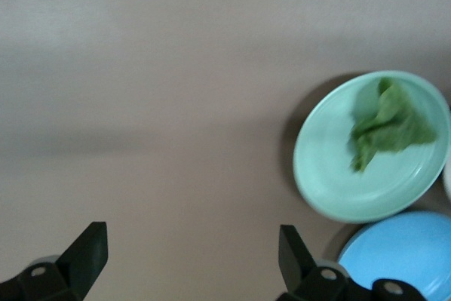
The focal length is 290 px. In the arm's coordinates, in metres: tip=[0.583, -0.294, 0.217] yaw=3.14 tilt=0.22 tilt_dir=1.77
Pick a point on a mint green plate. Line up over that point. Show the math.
Mint green plate: at (394, 180)
Where the gripper would land: (195, 129)
Offset right in the picture ≈ 0.257 m
Offset up in the picture ≈ -0.076 m
Picture right, in the arm's axes = (cos(yaw), sin(yaw)) = (cos(3.14), sin(3.14)) = (-1.000, 0.002)
Picture up, in the arm's axes = (-sin(yaw), cos(yaw)) = (-0.002, -1.000)
Move = offset right * picture right + offset up * picture up = 0.257 * (-1.000, 0.002) + (-0.076) * (-0.002, -1.000) = (-0.257, 0.077) m
Target = tip + move = (0.583, -0.294) + (-0.257, 0.077) = (0.326, -0.217) m
Length of the move = sqrt((-0.257)^2 + 0.077^2) = 0.268 m
Lined up already (within 0.02 m)? 0.268 >= 0.02, so no
